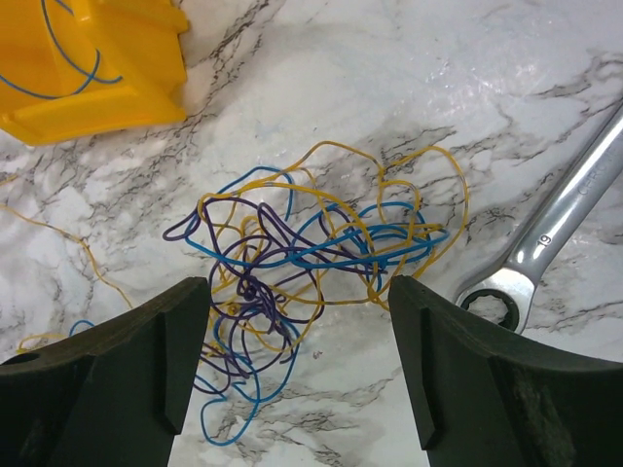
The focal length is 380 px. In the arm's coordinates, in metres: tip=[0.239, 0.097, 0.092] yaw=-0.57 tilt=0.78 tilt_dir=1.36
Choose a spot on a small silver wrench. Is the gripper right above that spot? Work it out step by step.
Small silver wrench: pixel (511, 277)
Spot straight below the gripper: (347, 250)
Offset right in the picture: about 0.085 m
Offset up in the picture: about -0.008 m
Picture right, in the arm's axes = (cos(yaw), sin(yaw)) = (cos(-0.57), sin(-0.57)) = (0.842, -0.540)
Picture up, in the arm's axes = (-sin(yaw), cos(yaw)) = (0.540, 0.842)
Move = offset right * picture right + offset up * picture up = 0.085 * (0.842, -0.540) + (-0.008) * (0.540, 0.842) = (0.067, -0.053) m
Goal = tip + move = (0.239, 0.097) + (0.067, -0.053) = (0.306, 0.044) m
Length of the move = sqrt(0.067^2 + (-0.053)^2) = 0.085 m
Lined up (within 0.02 m)? 0.085 >= 0.02, so no
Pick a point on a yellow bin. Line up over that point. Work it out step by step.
Yellow bin: pixel (124, 39)
Spot straight below the gripper: (347, 250)
Offset right in the picture: about -0.092 m
Offset up in the picture: about 0.106 m
Picture right, in the arm's axes = (cos(yaw), sin(yaw)) = (cos(-0.57), sin(-0.57)) = (0.842, -0.540)
Picture up, in the arm's axes = (-sin(yaw), cos(yaw)) = (0.540, 0.842)
Move = offset right * picture right + offset up * picture up = -0.092 * (0.842, -0.540) + 0.106 * (0.540, 0.842) = (-0.020, 0.139) m
Goal = tip + move = (0.239, 0.097) + (-0.020, 0.139) = (0.219, 0.236) m
Length of the move = sqrt((-0.020)^2 + 0.139^2) = 0.140 m
Already lined up (within 0.02 m)? 0.140 >= 0.02, so no
